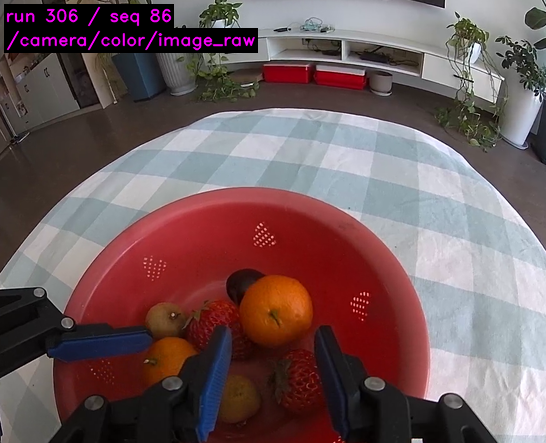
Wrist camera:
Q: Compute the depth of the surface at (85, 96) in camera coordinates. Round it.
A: Its depth is about 2.34 m.
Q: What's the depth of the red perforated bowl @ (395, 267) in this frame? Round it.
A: Looks like 0.13 m.
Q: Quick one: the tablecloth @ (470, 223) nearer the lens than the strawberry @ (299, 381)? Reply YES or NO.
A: NO
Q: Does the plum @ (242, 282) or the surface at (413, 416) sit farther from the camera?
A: The plum @ (242, 282) is further away.
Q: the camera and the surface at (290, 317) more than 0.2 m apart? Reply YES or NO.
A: NO
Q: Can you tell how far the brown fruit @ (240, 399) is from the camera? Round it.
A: Maybe 0.12 m.
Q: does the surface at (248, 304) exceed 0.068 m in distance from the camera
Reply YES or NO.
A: YES
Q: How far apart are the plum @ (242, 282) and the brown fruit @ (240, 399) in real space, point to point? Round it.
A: About 0.07 m.
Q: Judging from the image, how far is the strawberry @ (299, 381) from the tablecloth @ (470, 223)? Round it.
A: Roughly 0.22 m in a straight line.
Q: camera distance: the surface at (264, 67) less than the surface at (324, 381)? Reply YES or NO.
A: NO
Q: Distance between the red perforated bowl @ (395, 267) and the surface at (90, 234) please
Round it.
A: My estimate is 0.29 m.
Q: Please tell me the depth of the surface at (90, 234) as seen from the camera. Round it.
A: Roughly 0.25 m from the viewpoint.
